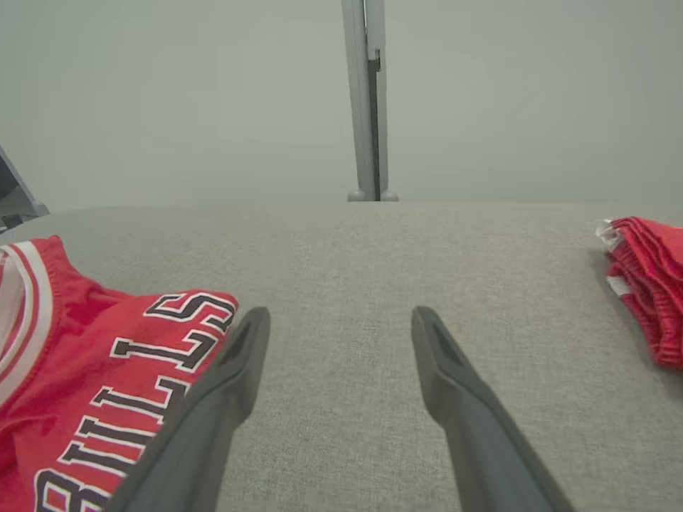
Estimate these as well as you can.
less depth (the surface at (483,297) vs the garment at (64,377)):
the garment at (64,377)
less depth (the surface at (156,215) vs the surface at (433,276)):
the surface at (433,276)
less depth (the surface at (425,329) vs the surface at (203,94)):
the surface at (425,329)
less depth (the surface at (463,163) vs the surface at (169,184)):
the surface at (463,163)
the garment at (64,377) ↔ the surface at (483,297) distance:
11.6 inches
